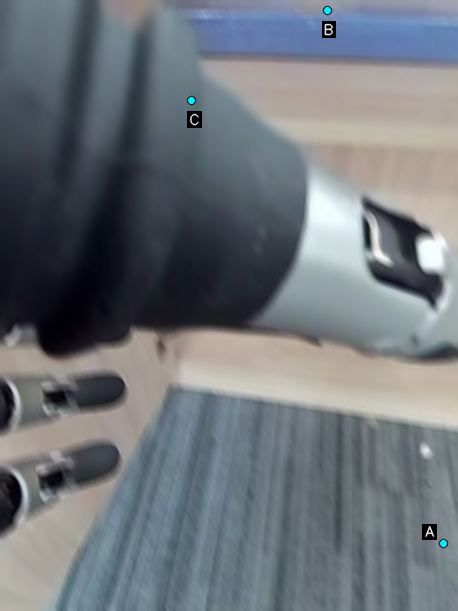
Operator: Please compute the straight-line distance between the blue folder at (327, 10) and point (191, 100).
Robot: about 47.7 cm
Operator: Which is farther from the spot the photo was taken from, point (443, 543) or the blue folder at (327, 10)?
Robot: point (443, 543)
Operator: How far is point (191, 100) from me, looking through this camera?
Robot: about 5.3 cm
